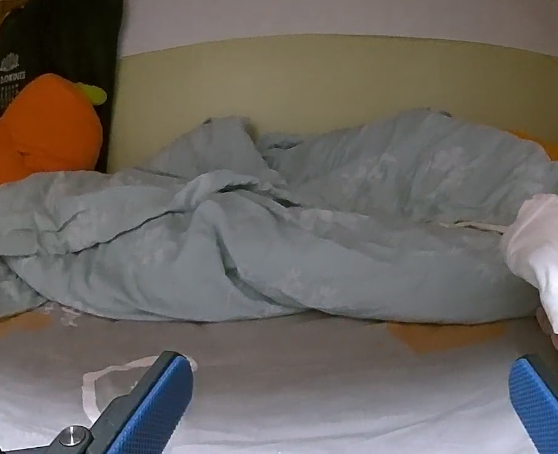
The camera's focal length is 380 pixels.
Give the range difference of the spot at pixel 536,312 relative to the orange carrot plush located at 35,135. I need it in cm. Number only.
-45.5
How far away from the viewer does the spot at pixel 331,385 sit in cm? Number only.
29.8
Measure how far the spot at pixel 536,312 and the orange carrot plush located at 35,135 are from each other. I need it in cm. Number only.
107.9
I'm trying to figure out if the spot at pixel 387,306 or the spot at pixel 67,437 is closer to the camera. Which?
spot at pixel 67,437
